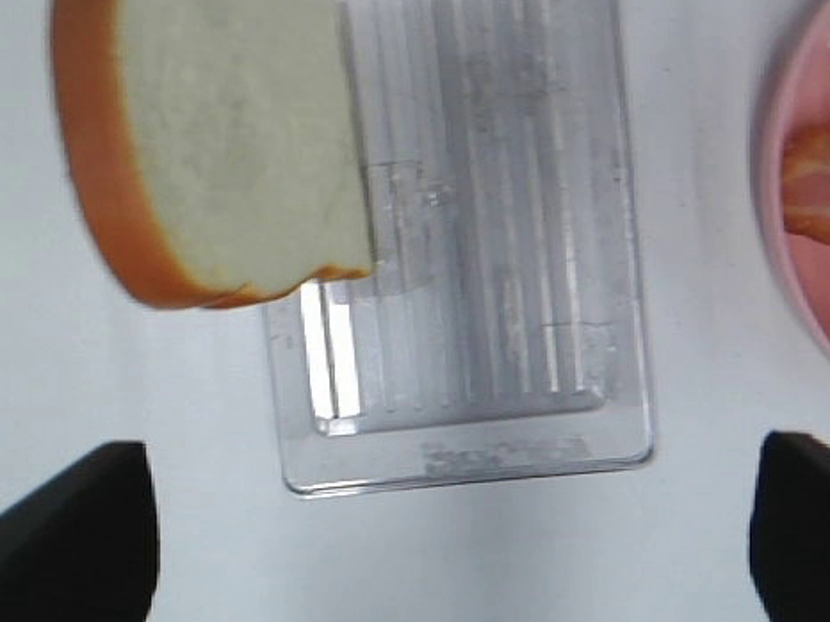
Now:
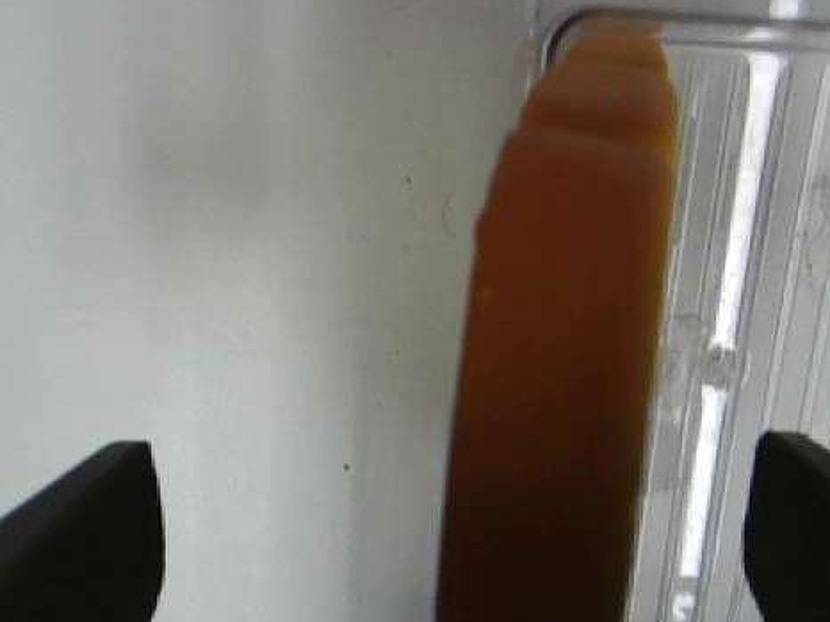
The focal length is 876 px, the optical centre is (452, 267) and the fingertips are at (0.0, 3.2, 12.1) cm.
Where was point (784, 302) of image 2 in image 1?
[469, 142]
